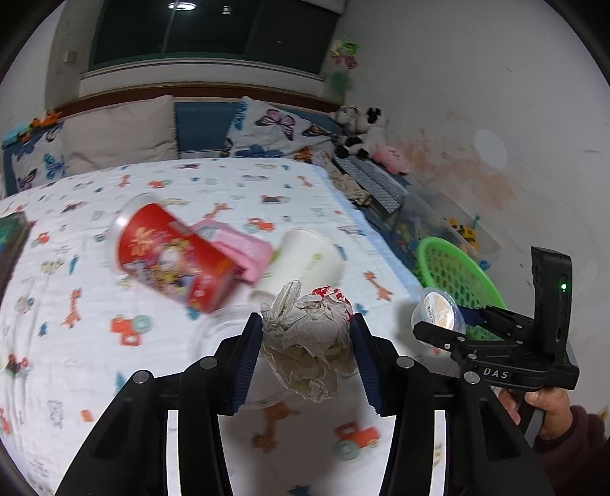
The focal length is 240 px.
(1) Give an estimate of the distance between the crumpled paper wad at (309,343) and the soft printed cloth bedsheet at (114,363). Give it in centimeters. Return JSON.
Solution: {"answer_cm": 17.9}
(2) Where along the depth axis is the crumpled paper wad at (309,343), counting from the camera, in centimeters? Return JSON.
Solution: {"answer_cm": 10.7}
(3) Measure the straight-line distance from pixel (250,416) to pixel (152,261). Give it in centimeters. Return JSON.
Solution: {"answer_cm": 14.8}
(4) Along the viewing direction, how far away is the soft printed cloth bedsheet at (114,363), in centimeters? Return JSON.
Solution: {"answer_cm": 14.0}
